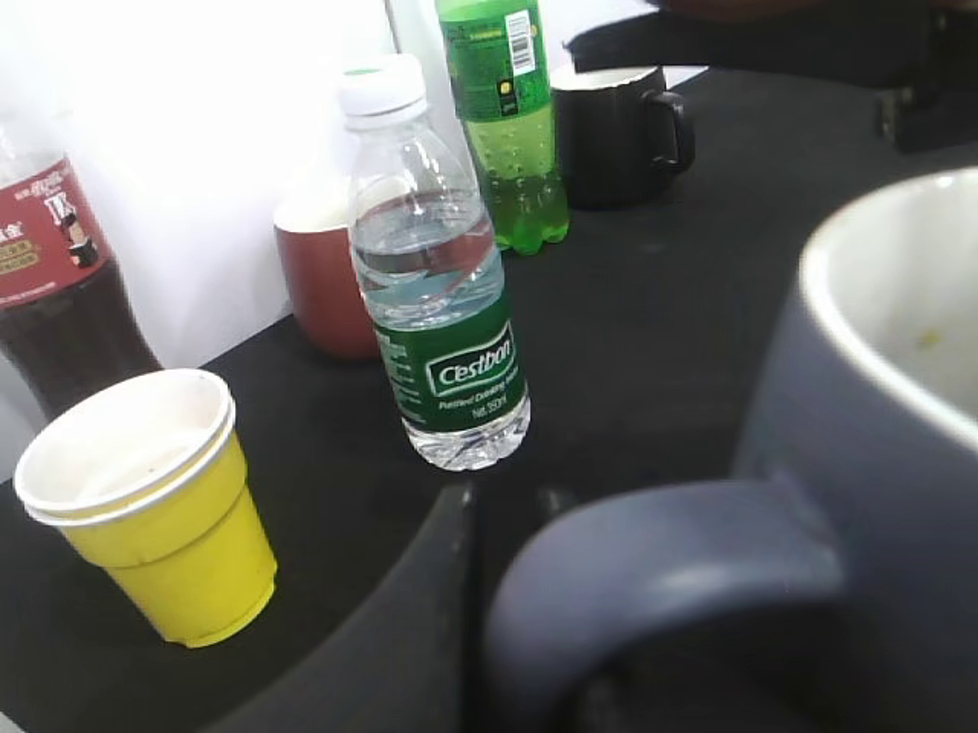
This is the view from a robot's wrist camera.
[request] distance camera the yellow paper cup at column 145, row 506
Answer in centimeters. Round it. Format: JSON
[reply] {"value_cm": 23}
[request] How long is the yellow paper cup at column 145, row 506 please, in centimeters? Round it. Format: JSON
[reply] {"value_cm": 9}
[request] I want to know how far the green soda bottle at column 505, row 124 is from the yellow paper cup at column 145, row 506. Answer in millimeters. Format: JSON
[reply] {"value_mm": 290}
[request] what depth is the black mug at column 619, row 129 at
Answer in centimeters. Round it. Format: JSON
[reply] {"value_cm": 47}
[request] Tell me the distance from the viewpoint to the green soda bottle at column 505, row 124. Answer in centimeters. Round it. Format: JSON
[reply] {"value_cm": 43}
